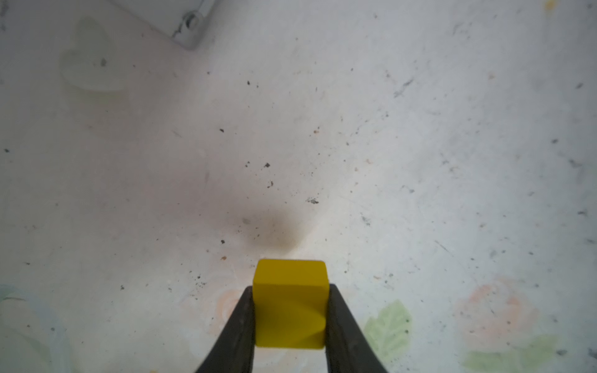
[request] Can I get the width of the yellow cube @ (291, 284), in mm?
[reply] Approx. 29 millimetres
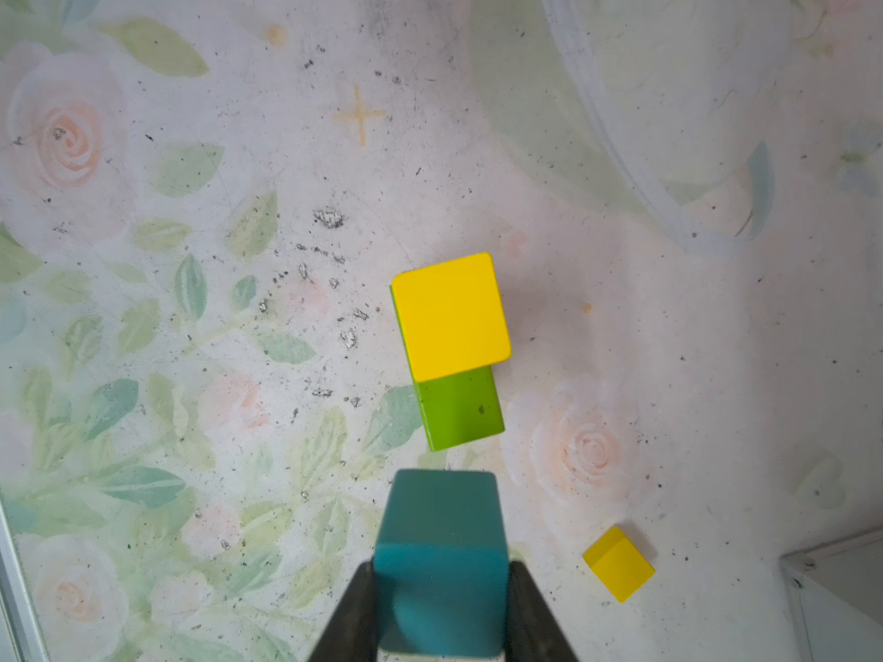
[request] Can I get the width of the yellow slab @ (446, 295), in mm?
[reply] Approx. 30 millimetres
